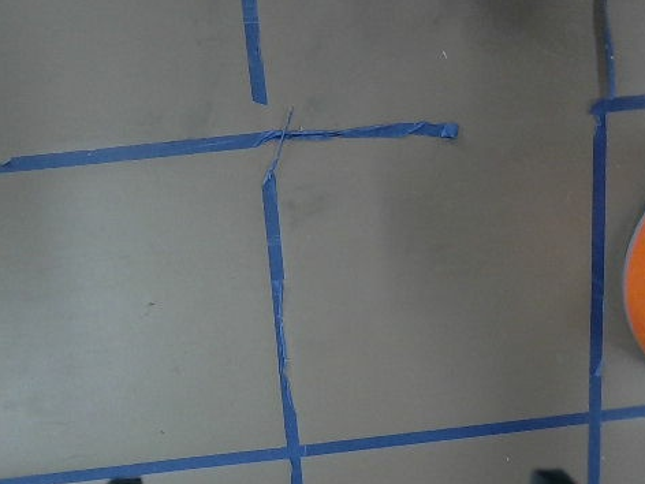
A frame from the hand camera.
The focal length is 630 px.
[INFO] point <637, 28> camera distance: 44.8 cm
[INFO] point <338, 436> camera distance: 47.6 cm
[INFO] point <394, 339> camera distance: 46.7 cm
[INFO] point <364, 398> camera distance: 47.3 cm
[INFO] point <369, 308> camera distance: 46.1 cm
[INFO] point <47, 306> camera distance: 43.6 cm
